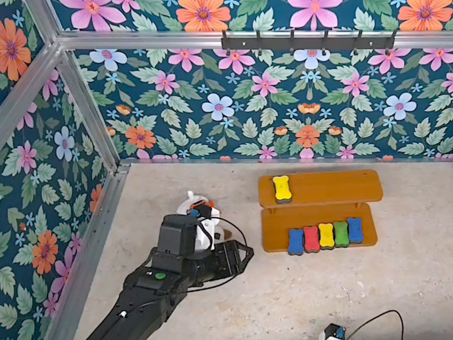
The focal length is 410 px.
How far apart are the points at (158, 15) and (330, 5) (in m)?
0.388
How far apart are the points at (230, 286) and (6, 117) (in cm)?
57.8
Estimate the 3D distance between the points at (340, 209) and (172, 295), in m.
0.591
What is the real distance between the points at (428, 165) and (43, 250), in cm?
106.7
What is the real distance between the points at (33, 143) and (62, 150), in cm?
11.6
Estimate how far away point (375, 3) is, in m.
0.906
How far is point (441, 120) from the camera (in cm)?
115.9
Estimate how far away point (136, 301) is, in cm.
56.4
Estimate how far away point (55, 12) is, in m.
0.918
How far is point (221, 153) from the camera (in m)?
1.254
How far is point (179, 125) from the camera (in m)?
1.174
